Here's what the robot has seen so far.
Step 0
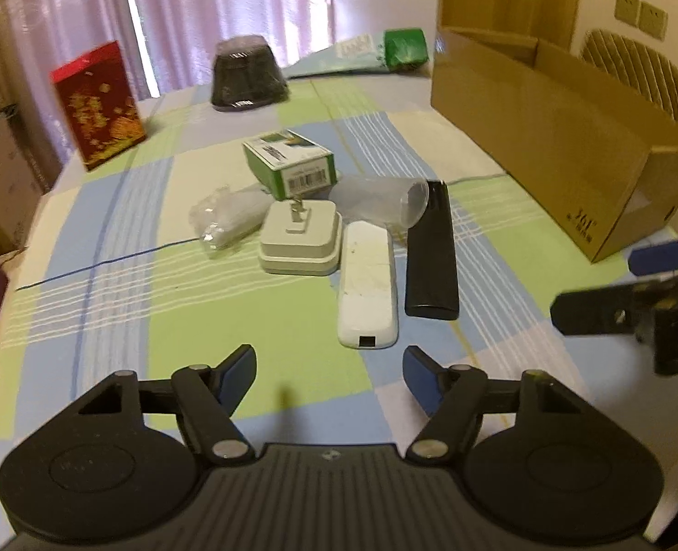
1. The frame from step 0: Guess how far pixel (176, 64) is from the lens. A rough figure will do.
approx. 44 in
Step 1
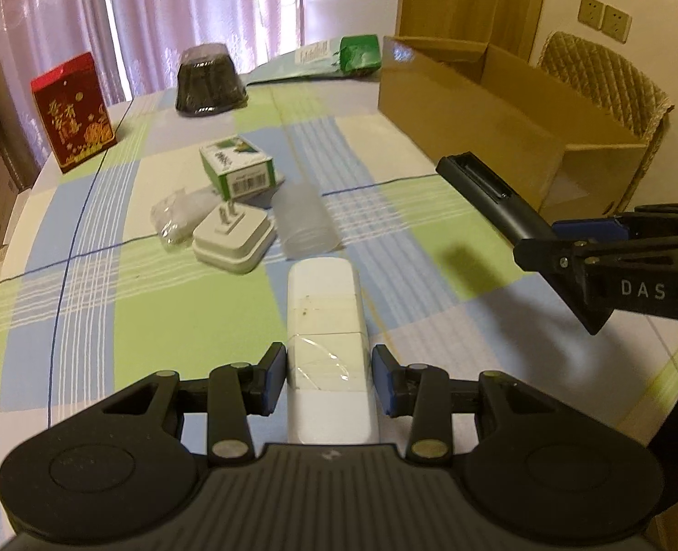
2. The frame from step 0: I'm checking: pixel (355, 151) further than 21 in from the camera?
no
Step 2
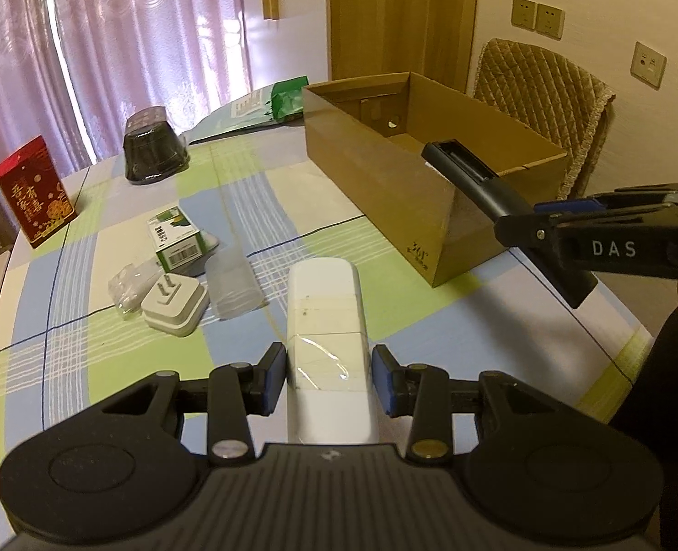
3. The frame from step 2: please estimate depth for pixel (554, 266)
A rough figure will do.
approx. 6 in
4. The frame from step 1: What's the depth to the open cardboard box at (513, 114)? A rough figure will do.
approx. 10 in
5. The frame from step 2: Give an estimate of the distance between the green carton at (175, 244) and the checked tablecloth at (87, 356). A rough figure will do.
approx. 7 in
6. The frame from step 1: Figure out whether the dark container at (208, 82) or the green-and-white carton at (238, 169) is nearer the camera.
the green-and-white carton
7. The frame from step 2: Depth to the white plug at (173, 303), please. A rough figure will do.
approx. 12 in
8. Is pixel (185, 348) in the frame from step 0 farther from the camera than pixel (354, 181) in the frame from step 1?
no
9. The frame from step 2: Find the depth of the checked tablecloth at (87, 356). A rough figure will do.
approx. 12 in
